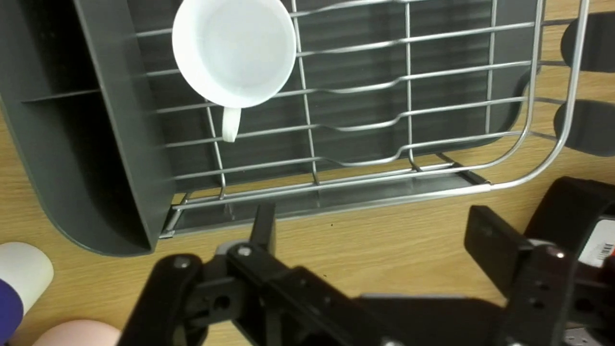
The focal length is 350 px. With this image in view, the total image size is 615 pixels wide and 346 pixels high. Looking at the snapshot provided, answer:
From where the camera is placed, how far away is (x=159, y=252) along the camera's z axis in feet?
1.326

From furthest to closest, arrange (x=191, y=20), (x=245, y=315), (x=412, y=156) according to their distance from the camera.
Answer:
(x=412, y=156) > (x=191, y=20) > (x=245, y=315)

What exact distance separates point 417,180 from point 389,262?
0.561 ft

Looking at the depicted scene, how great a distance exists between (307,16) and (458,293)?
1.273 ft

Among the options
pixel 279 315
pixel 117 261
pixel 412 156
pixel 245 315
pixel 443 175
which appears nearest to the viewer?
pixel 279 315

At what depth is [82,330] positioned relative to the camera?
40.2 centimetres

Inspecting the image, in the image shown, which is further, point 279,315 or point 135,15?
point 135,15

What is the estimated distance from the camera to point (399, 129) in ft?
1.092

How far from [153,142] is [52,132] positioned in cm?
6.6

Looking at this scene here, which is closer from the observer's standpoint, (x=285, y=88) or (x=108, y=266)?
(x=285, y=88)

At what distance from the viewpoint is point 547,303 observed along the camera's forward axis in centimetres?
8.5

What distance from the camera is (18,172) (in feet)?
1.170

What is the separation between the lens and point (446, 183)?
0.289 metres

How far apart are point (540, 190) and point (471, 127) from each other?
0.528 ft

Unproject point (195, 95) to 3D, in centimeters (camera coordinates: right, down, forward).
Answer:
(-9.8, -6.9, 30.7)

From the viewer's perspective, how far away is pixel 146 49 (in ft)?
0.947

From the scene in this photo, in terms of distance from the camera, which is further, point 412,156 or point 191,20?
point 412,156

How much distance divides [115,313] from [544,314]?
1.543ft

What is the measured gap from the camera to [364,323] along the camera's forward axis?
0.075 metres

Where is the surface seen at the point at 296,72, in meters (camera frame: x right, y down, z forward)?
(-0.010, -0.090, 0.308)

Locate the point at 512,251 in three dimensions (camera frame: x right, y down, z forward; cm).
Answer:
(7.4, 2.8, 12.7)

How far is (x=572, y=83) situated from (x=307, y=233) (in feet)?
0.927

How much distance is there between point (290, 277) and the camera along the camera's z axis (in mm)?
94
